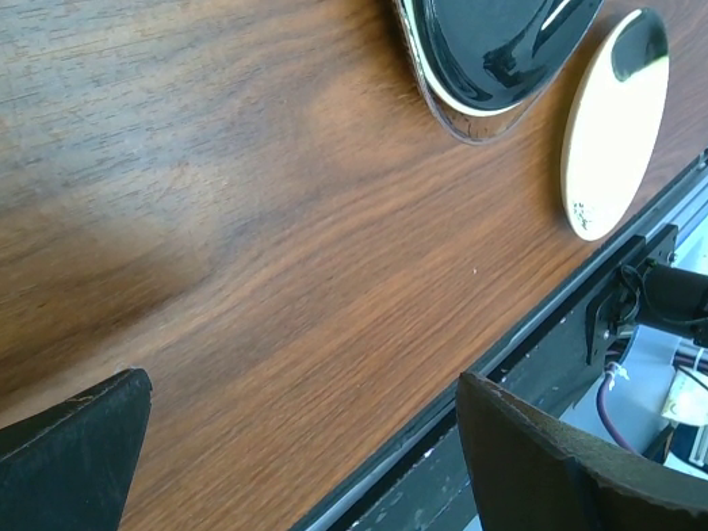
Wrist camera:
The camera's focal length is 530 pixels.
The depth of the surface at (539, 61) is twenty-six centimetres.
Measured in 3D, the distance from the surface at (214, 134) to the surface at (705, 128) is sixty-one centimetres.
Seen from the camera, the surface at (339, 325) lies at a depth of twenty-four centimetres.
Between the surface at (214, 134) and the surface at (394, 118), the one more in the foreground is the surface at (214, 134).
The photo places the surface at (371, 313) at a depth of twenty-six centimetres.
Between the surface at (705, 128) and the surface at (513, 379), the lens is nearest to the surface at (513, 379).
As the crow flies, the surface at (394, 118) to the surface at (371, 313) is nine centimetres.
